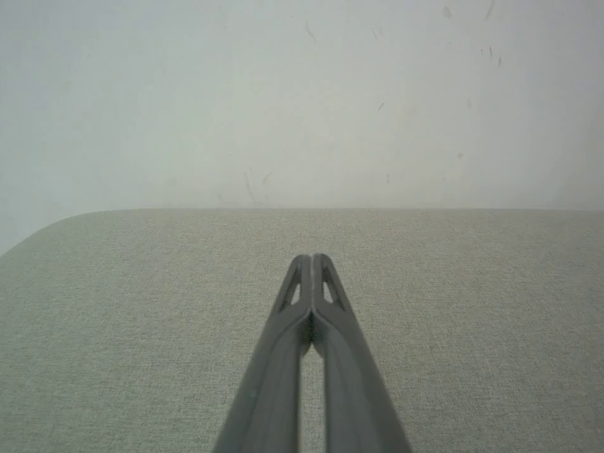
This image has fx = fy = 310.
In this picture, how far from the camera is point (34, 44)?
47.5 centimetres
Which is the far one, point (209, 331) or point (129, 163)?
point (129, 163)
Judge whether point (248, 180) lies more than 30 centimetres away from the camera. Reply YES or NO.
YES
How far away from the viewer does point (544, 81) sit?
46.7 centimetres
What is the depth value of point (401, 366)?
22.1 centimetres
